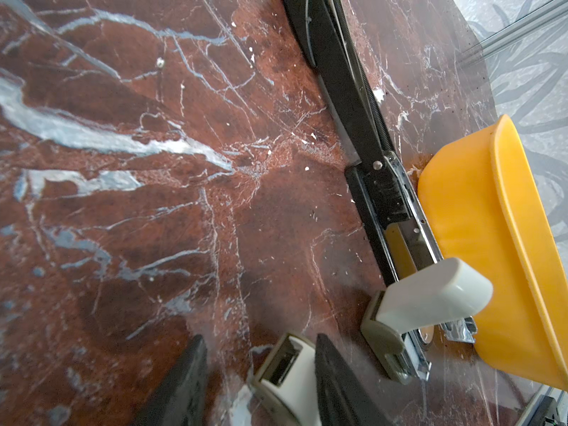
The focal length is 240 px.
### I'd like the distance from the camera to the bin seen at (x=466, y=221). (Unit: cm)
22.3

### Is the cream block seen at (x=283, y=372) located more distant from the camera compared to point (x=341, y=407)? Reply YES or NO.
YES

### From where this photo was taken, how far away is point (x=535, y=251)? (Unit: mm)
328

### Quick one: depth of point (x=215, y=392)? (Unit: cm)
9.9

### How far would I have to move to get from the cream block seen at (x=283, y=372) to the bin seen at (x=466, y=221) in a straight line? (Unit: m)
0.207

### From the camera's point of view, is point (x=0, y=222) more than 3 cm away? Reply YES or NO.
YES

